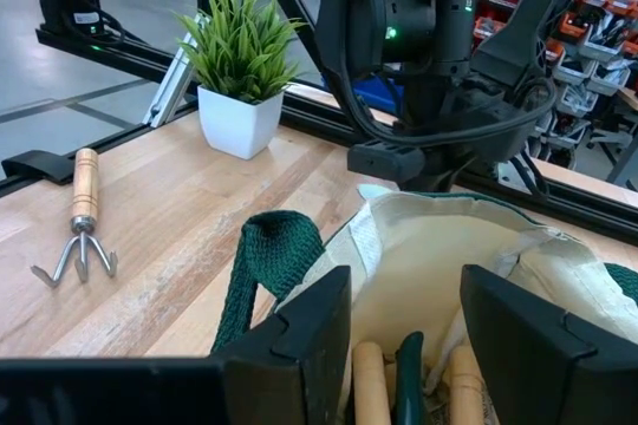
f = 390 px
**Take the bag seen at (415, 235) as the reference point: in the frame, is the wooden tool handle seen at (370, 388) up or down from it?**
down

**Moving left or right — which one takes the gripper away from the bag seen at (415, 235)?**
left

